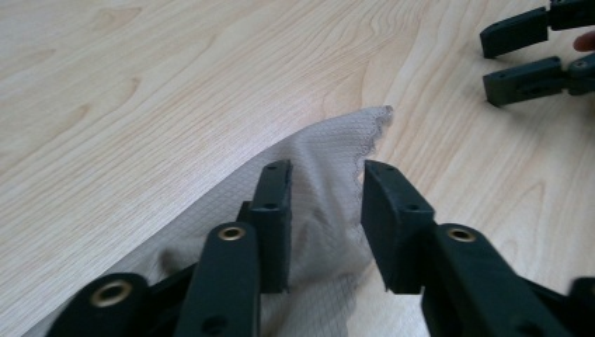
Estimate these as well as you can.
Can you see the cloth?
yes

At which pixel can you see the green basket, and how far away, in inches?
not in view

